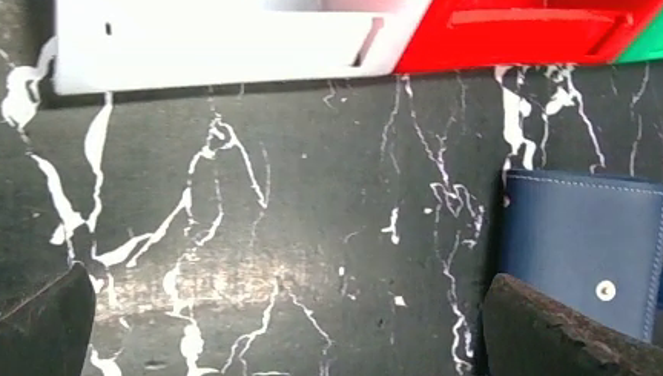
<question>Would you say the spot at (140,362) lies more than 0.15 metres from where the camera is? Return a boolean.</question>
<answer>True</answer>
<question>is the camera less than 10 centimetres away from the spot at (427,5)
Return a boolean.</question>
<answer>False</answer>
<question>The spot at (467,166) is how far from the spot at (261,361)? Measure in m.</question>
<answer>Roughly 0.130 metres.</answer>
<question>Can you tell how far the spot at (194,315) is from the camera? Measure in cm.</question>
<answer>Roughly 25.5 centimetres.</answer>
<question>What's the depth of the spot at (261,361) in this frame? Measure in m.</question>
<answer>Roughly 0.271 metres.</answer>
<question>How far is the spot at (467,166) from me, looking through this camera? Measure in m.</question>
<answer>Roughly 0.314 metres.</answer>
